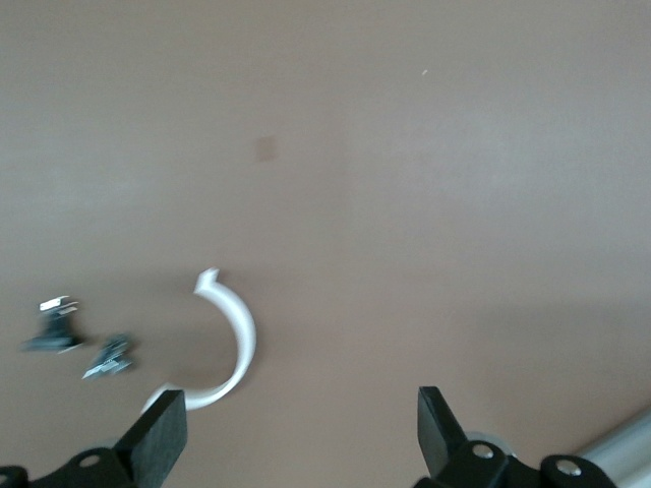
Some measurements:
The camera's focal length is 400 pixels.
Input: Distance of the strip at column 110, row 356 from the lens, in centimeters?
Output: 49.4 centimeters
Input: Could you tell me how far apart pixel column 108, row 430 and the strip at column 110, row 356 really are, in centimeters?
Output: 10.9 centimeters
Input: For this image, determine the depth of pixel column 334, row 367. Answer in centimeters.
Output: 51.1 centimeters
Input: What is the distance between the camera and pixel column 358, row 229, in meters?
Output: 0.494 meters
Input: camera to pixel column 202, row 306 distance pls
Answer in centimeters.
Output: 50.2 centimeters
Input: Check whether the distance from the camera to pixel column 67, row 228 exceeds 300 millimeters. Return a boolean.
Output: True
